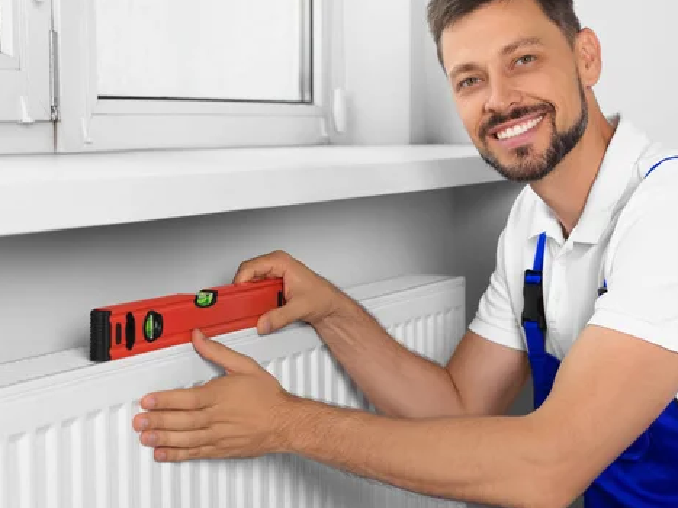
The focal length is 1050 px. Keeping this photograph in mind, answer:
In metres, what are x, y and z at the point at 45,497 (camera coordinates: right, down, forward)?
(-0.28, 0.23, 1.00)

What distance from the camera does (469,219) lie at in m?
1.90

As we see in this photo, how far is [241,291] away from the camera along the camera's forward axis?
1.24m

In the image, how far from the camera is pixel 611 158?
1325mm

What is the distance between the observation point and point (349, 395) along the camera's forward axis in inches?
56.2

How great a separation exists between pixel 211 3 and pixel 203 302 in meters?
0.63

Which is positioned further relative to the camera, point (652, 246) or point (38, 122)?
point (38, 122)

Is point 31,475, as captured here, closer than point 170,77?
Yes

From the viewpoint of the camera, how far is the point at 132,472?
3.56 feet

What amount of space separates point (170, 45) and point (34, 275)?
0.54 metres

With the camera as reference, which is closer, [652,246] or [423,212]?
[652,246]

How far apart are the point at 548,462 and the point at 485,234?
846 mm

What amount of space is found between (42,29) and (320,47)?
0.64m

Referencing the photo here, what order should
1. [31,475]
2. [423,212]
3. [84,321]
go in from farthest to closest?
[423,212] → [84,321] → [31,475]

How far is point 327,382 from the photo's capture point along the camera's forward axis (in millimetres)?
1377

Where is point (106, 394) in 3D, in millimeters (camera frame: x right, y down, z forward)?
(-229, 138, 1040)

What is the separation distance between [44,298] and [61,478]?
209mm

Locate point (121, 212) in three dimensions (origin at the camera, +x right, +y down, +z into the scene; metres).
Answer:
(-0.21, -0.04, 1.01)

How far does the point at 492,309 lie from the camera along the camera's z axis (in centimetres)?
155

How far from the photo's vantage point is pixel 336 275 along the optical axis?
1579 mm

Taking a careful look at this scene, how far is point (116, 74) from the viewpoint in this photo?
146cm

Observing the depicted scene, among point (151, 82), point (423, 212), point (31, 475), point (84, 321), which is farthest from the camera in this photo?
point (423, 212)

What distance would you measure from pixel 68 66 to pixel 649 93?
0.93m
